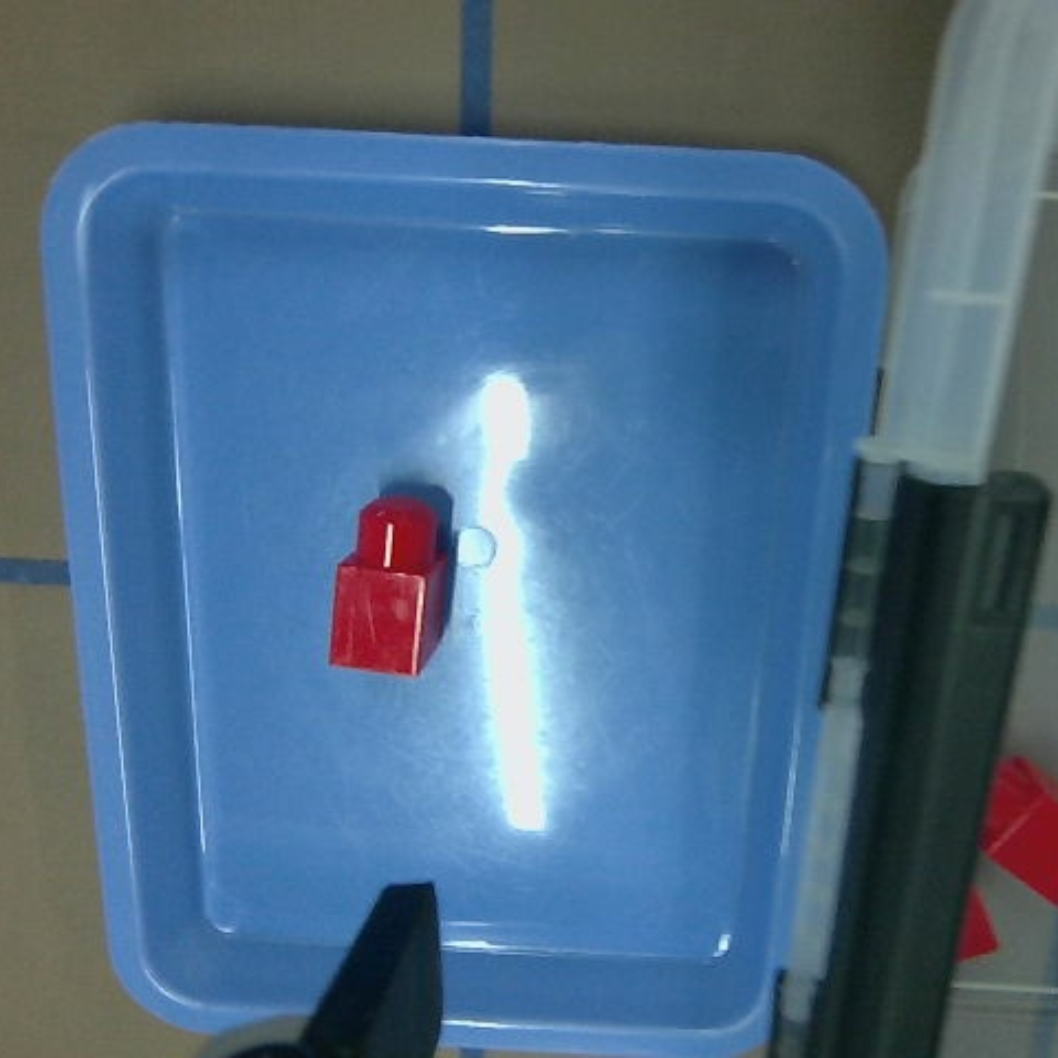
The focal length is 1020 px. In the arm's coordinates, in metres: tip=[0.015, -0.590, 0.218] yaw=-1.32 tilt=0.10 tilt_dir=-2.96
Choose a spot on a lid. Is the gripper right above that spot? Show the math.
Lid: pixel (607, 351)
Going straight down, the gripper lands at: (706, 565)
Offset right in the picture ≈ -0.033 m
Offset up in the picture ≈ 0.077 m
Picture right, in the arm's axes = (cos(yaw), sin(yaw)) = (cos(-1.32), sin(-1.32)) = (0.248, -0.969)
Picture up, in the arm's axes = (-sin(yaw), cos(yaw)) = (0.969, 0.248)
Move = offset right · picture right + offset up · picture up = -0.033 · (0.248, -0.969) + 0.077 · (0.969, 0.248) = (0.066, 0.051) m
New position = tip + move = (0.015, -0.590) + (0.066, 0.051) = (0.081, -0.539) m
Distance to move = √(0.066² + 0.051²) = 0.083 m
Lined up (within 0.02 m)? 0.083 ≥ 0.02, so no
